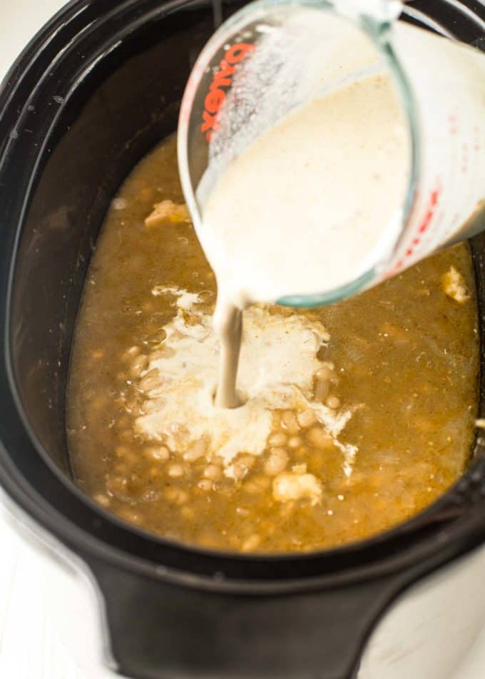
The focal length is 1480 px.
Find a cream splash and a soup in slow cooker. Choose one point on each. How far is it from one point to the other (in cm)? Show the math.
Cream splash: at (257, 382), depth ≈ 78.7 cm
Soup in slow cooker: at (296, 358), depth ≈ 79.6 cm
Difference in the image plane ≈ 2.4 cm
Depth difference = 79.6 - 78.7 = 0.9 cm
Straight-line distance = √(difference in the image plane² + depth difference²) = √(2.4² + 0.9²) = 2.6 cm
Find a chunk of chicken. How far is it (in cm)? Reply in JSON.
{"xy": [297, 487], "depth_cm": 74.1}
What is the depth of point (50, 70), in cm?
78.6
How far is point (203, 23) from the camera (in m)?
0.85
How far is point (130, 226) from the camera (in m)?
0.86
